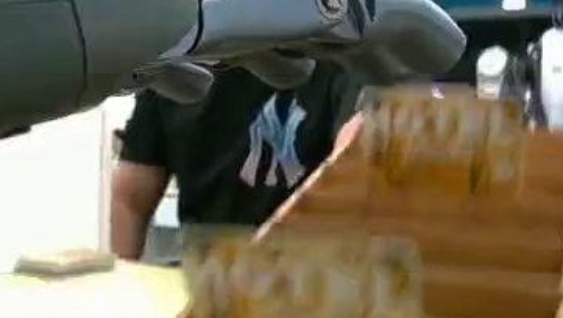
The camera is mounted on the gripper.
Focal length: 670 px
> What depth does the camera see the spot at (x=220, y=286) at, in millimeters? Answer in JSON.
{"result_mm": 155}
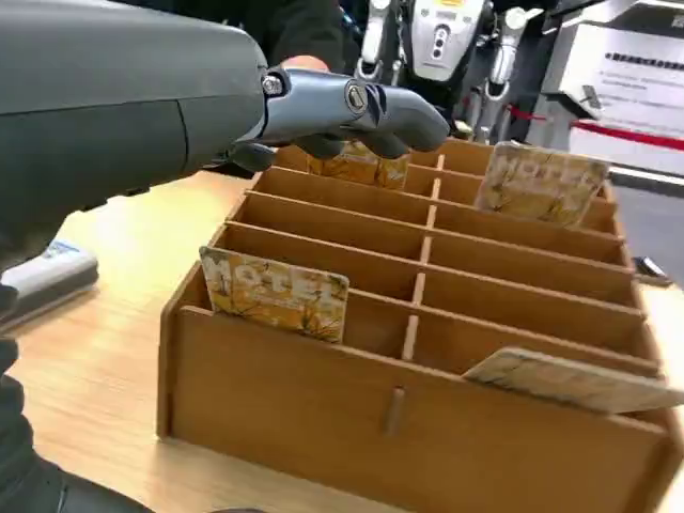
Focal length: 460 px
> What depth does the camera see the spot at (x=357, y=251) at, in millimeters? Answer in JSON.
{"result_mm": 220}
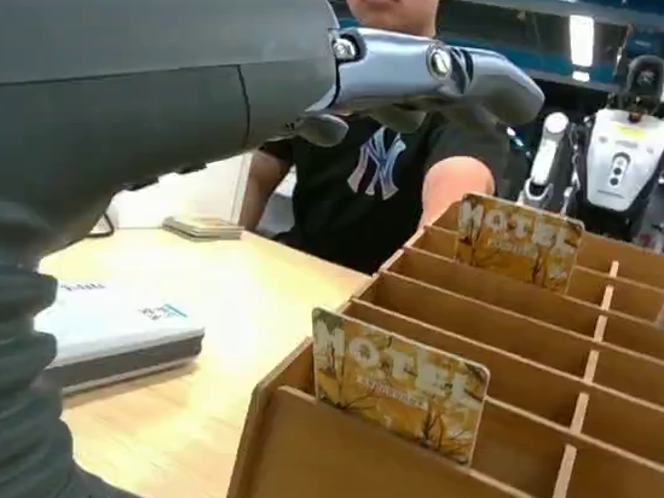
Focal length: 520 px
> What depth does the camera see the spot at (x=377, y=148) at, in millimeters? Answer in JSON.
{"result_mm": 846}
